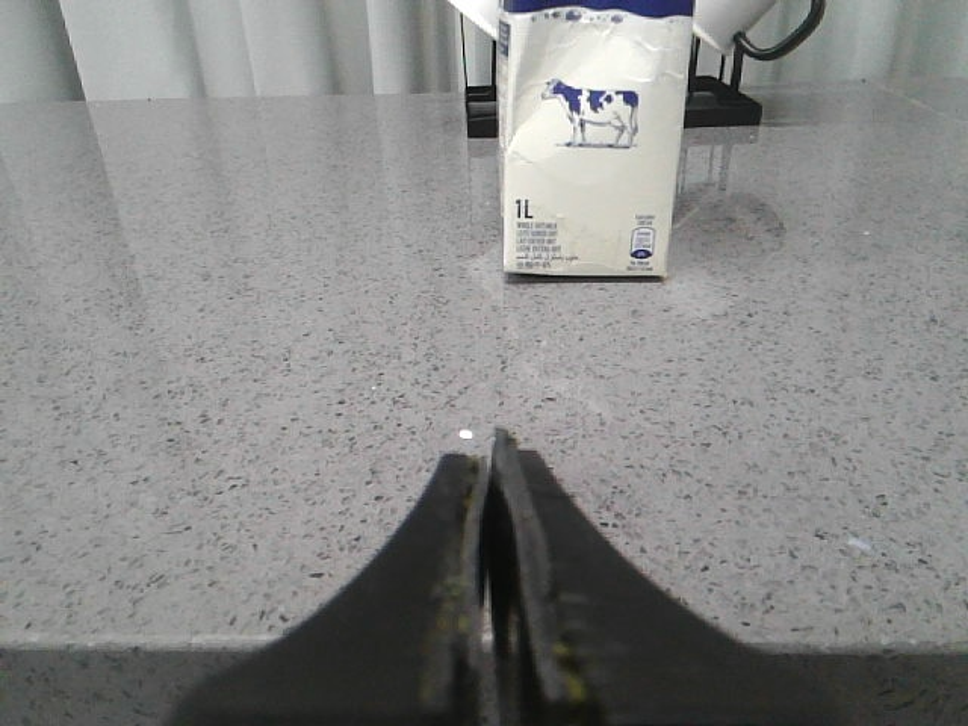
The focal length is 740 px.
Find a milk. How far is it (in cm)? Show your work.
Position in the image: (590, 76)
Opposite edges: (501, 135), (679, 138)
Size in the image = √((679 − 501)² + (138 − 135)²) = 178 px
True size ≈ 7.2 cm
Distance = focal length × true size ÷ size in the image = 740 × 7.2 ÷ 178 = 29.9 cm
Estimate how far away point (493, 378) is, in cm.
26.8
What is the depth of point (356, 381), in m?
0.27
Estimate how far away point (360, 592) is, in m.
0.07
